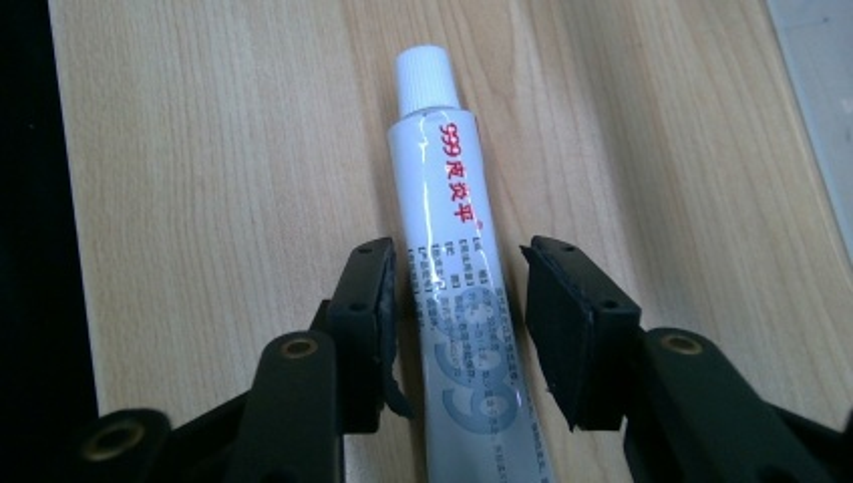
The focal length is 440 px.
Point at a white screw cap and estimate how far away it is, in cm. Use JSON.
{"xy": [425, 73], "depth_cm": 10.4}
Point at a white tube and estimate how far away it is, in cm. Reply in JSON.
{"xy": [483, 433], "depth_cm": 9.2}
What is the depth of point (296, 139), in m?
0.119
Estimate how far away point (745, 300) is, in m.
0.109
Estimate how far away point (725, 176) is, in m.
0.113
